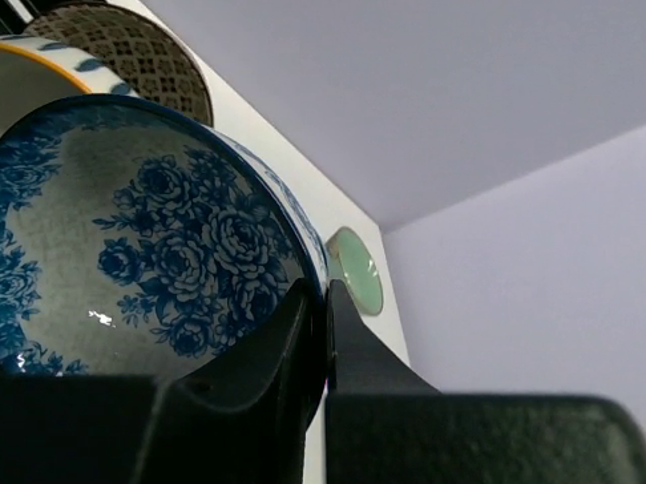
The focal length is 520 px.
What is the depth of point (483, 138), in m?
0.85
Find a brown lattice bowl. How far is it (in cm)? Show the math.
Pixel: (140, 51)
Edges: (53, 9), (208, 91)
Size in pixels = sqrt((208 - 53)^2 + (91 - 9)^2) = 175 px
True size: about 8.8 cm
Depth = focal length * true size / size in pixels = 520 * 8.8 / 175 = 26.1 cm
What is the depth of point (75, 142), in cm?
15.9
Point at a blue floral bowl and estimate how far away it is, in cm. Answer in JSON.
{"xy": [134, 242], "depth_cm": 17.9}
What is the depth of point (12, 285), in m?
0.17
